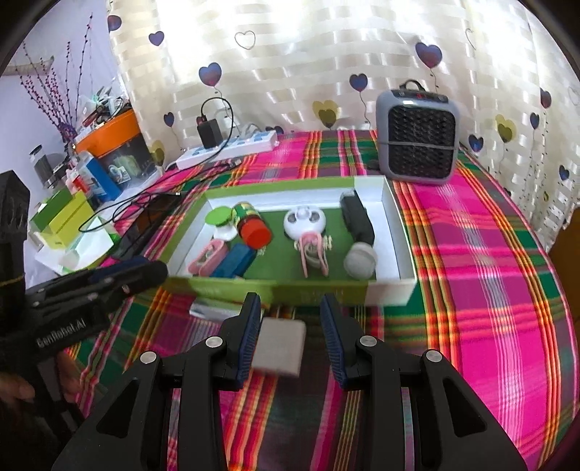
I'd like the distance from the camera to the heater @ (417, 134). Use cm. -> 22.1
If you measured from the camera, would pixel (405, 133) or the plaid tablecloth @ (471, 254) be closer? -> plaid tablecloth @ (471, 254)
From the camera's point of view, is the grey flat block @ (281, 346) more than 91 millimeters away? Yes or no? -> Yes.
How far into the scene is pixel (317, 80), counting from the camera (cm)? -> 40.0
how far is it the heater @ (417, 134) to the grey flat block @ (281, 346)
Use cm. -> 27.7
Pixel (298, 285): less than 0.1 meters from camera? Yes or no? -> No.
